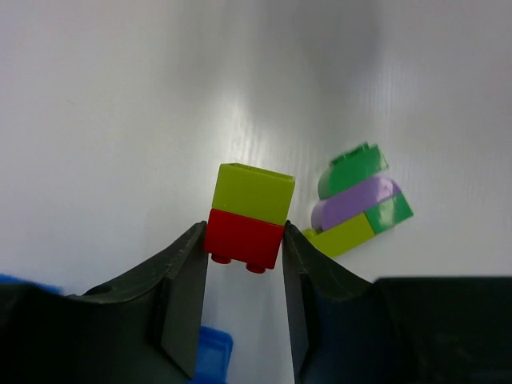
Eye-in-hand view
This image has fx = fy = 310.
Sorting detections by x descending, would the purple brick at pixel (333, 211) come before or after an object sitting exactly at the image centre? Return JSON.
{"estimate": "before"}
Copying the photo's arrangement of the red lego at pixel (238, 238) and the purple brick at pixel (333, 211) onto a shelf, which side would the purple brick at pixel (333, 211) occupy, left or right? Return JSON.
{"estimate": "right"}
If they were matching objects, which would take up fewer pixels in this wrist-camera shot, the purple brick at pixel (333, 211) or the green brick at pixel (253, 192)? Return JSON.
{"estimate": "the purple brick"}
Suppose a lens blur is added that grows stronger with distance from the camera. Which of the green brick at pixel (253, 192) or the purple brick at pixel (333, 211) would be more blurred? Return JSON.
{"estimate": "the purple brick"}
